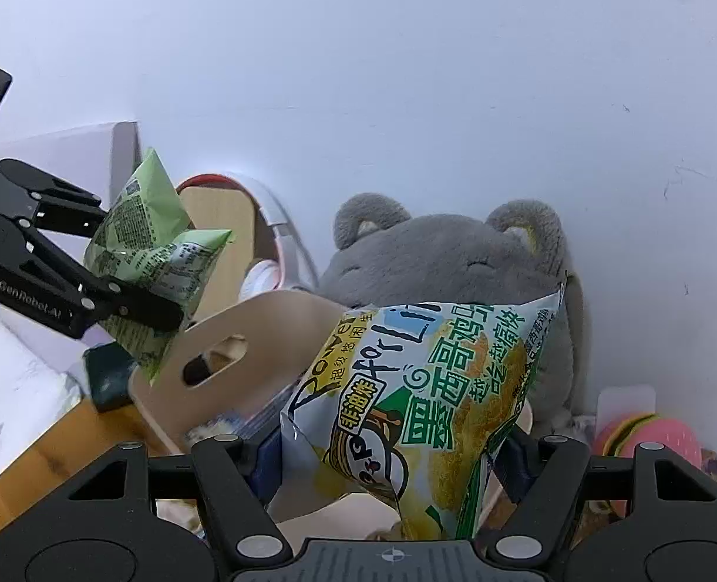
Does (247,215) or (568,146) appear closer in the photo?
(568,146)

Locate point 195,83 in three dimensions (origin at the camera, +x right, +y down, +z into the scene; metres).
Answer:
(-0.204, -0.255, 0.465)

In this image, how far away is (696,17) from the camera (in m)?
0.212

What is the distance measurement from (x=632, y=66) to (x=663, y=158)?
0.264ft

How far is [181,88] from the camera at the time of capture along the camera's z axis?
477 millimetres

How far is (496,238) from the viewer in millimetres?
357

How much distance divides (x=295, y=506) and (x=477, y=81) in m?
0.344

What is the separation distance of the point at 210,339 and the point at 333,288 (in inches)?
5.13

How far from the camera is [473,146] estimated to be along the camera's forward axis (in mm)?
358

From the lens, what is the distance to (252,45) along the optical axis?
408mm

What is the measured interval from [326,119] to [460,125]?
136 millimetres

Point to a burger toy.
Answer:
(654,433)

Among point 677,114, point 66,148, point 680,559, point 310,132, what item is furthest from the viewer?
point 66,148

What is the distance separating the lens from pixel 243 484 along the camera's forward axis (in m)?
0.073

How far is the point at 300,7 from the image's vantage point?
36.5 centimetres

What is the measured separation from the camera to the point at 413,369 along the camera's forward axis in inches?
3.96

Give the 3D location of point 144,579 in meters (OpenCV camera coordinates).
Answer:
(-0.031, 0.039, 0.045)

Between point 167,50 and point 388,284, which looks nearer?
point 388,284
